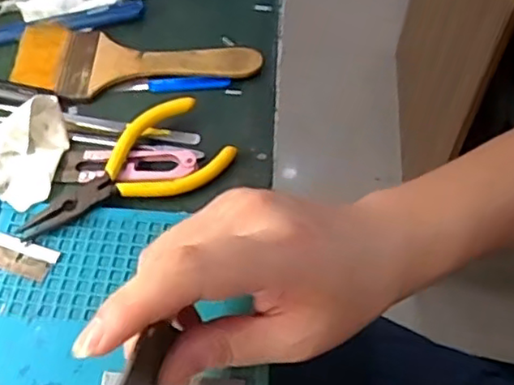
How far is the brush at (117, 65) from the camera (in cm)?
42.0
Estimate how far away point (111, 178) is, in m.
0.351
